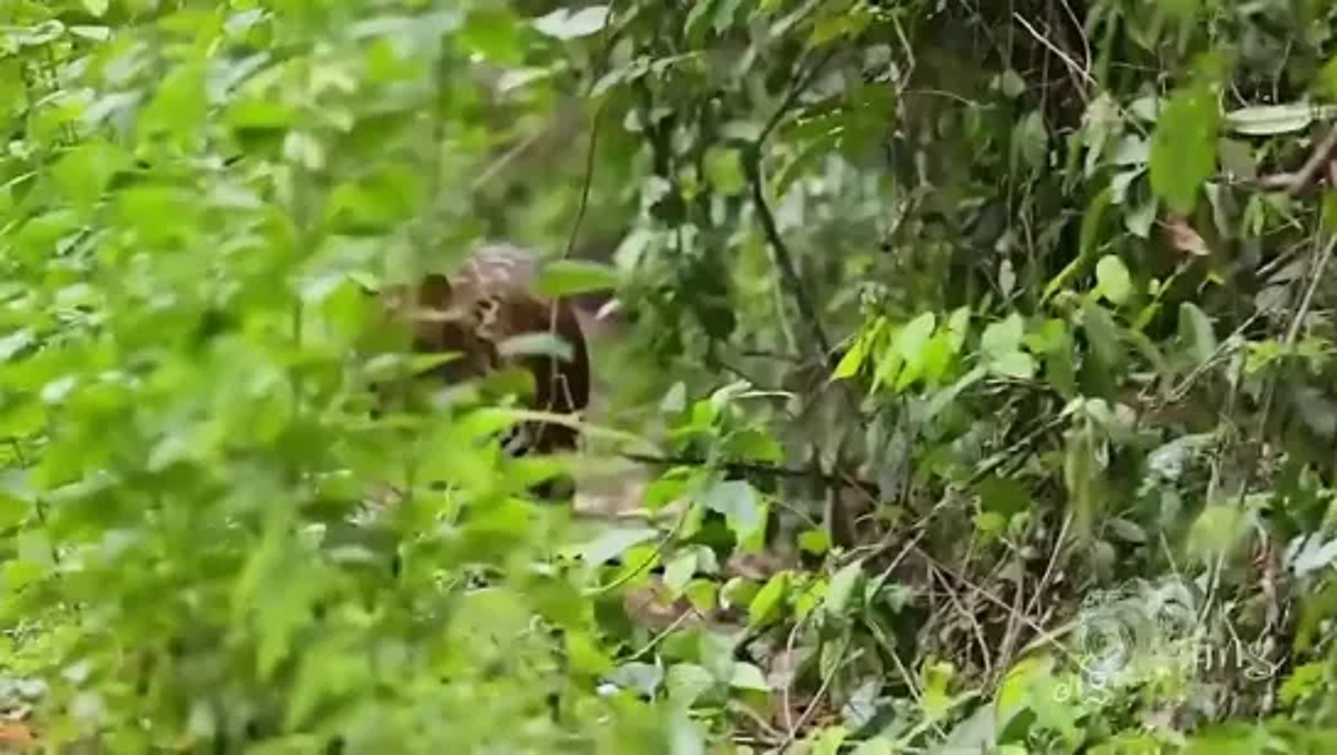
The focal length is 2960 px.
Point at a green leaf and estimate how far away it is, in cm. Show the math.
Pixel: (1186, 148)
Edge pixels: (1171, 209), (1198, 84)
Apparent size = √((1198 - 1171)² + (209 - 84)²) = 128 px
Physical size ≈ 16.6 cm
Distance = focal length × physical size / apparent size = 2960 × 16.6 / 128 = 383.9 cm
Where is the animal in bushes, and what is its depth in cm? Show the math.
Pixel: (494, 322)
Edge pixels: (437, 273), (577, 442)
Apparent size = √((577 - 437)² + (442 - 273)²) = 219 px
Physical size ≈ 37.0 cm
Distance = focal length × physical size / apparent size = 2960 × 37.0 / 219 = 500.1 cm
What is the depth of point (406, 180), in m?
3.68
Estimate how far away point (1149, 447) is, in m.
4.75
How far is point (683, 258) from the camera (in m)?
5.46
